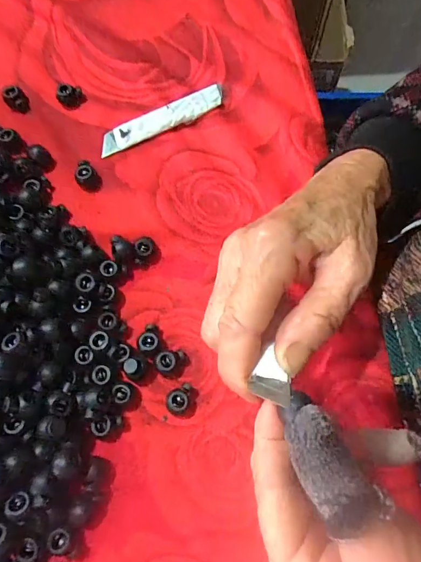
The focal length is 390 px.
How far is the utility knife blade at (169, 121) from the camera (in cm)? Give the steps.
Endpoints: (101, 147), (222, 94)
Actual size ≈ 10.0 cm
Apparent size = √((222 - 101)² + (147 - 94)²) = 132 px
Distance = focal length × actual size / apparent size = 390 × 10.0 / 132 = 29.5 cm
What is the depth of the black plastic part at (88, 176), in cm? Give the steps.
Endpoints: (77, 164), (99, 190)
Actual size ≈ 2.4 cm
Apparent size = √((99 - 77)² + (190 - 164)²) = 34 px
Distance = focal length × actual size / apparent size = 390 × 2.4 / 34 = 27.5 cm
